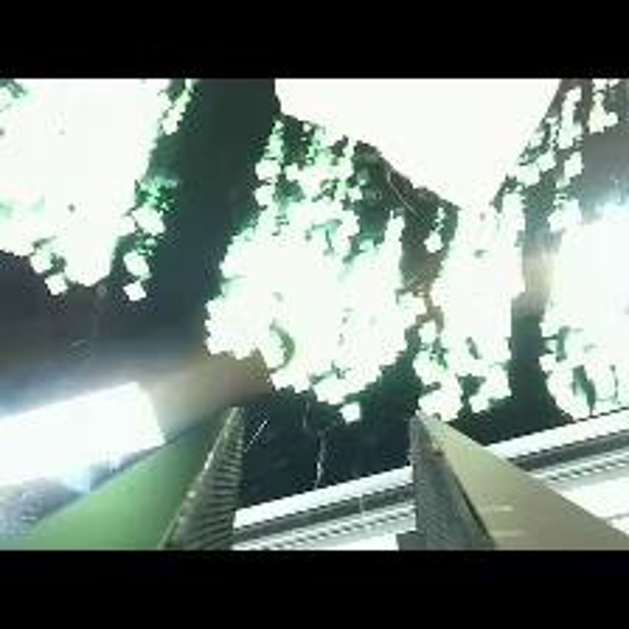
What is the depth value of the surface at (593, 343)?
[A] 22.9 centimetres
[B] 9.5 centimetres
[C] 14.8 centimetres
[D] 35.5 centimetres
[D] 35.5 centimetres
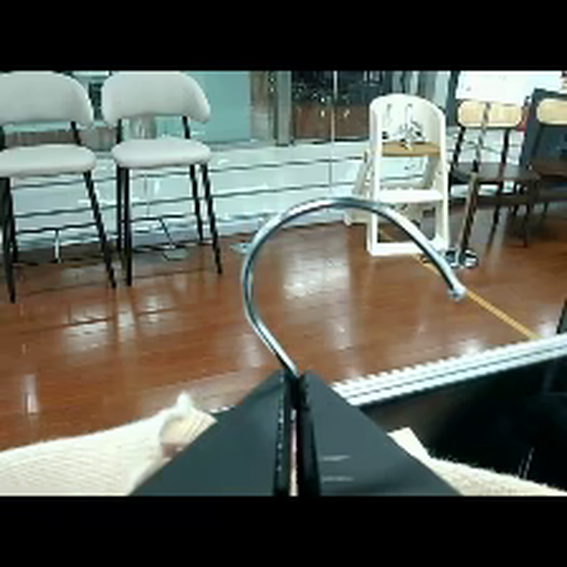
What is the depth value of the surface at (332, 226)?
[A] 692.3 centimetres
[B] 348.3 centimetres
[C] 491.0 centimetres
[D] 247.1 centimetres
[B] 348.3 centimetres
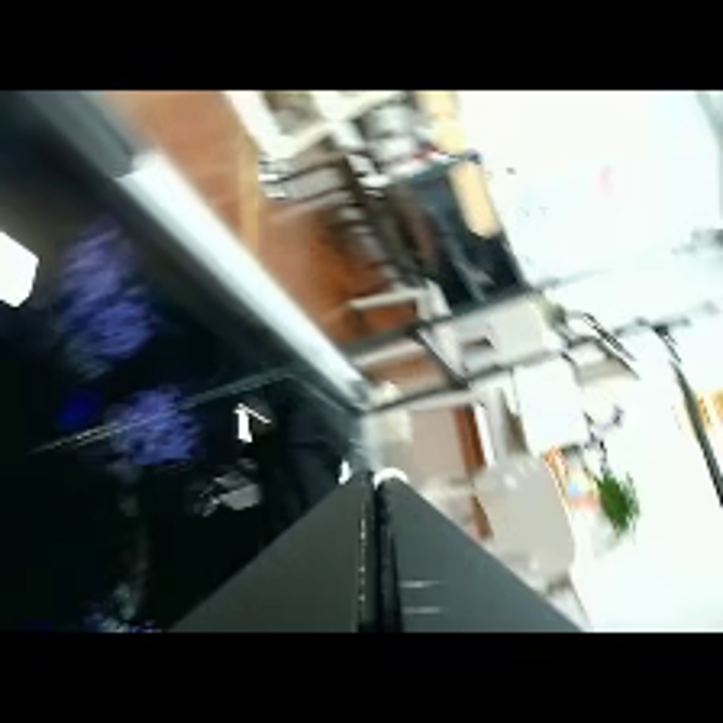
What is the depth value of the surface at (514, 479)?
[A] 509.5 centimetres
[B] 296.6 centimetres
[B] 296.6 centimetres
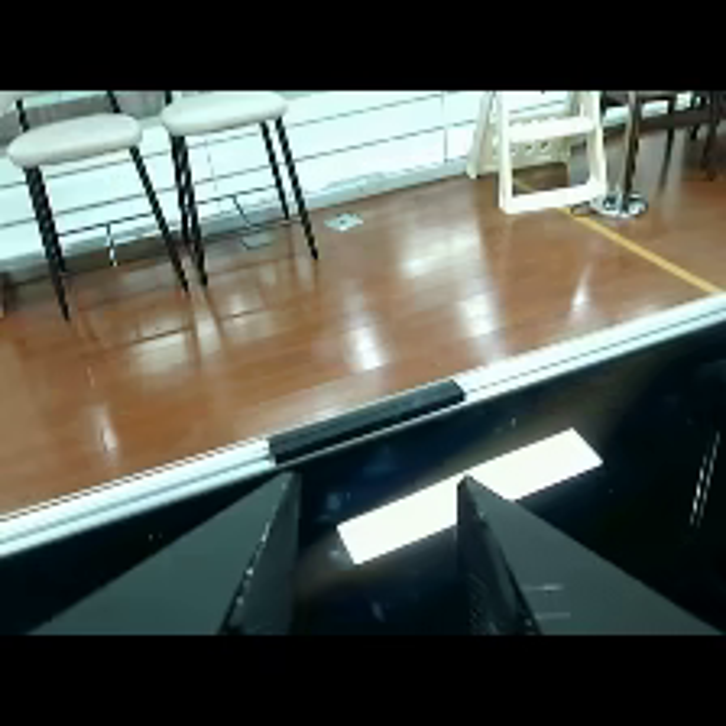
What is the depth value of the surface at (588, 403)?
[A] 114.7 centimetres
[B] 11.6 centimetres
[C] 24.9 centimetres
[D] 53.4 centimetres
[A] 114.7 centimetres
